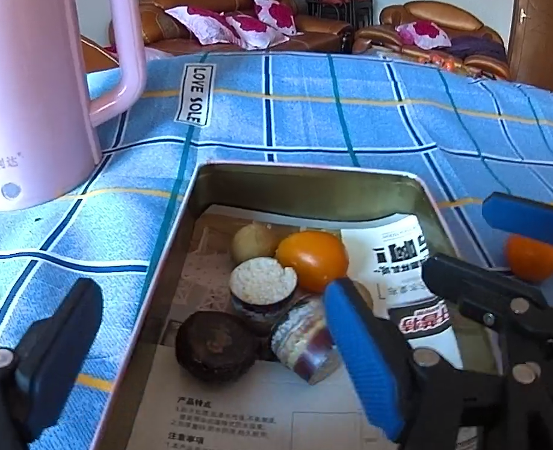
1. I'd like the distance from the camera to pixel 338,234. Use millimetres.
~253 millimetres
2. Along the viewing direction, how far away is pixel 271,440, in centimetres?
~14.2 centimetres
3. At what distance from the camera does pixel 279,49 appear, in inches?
~91.0 inches
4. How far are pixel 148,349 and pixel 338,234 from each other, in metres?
~0.150 metres
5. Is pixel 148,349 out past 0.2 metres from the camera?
no
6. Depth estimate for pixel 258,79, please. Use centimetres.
~39.0 centimetres
